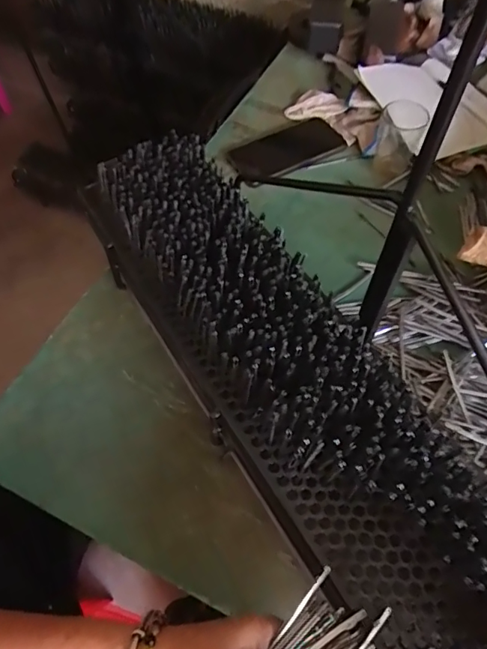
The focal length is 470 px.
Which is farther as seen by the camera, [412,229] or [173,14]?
[173,14]

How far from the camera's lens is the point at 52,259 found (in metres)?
1.460

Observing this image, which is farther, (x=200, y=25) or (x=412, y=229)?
(x=200, y=25)

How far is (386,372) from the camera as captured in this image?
0.362 metres

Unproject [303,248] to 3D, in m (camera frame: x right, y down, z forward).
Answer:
(0.075, -0.095, 0.593)

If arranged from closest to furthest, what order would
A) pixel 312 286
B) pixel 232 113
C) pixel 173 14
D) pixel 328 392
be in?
pixel 328 392 → pixel 312 286 → pixel 232 113 → pixel 173 14

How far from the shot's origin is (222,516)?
16.57 inches

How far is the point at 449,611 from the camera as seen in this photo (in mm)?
312

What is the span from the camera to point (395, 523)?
0.339 m

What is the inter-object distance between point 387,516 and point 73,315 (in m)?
0.386

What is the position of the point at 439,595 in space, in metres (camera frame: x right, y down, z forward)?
(0.130, 0.180, 0.316)

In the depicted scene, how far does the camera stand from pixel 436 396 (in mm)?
470

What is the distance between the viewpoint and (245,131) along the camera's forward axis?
2.277ft

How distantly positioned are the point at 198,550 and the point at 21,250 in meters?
1.281

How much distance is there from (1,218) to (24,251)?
0.120 meters

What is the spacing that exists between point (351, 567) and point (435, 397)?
0.208 metres

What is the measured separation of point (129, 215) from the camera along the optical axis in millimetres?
465

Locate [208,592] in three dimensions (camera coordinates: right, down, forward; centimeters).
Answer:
(-2.9, 22.2, 39.4)

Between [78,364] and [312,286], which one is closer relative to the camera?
[312,286]

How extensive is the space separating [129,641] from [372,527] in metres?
0.174

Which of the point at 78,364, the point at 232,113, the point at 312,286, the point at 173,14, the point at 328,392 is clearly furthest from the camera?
the point at 173,14

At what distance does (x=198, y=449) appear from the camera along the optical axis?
44.5 cm

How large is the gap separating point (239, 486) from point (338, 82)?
2.116ft
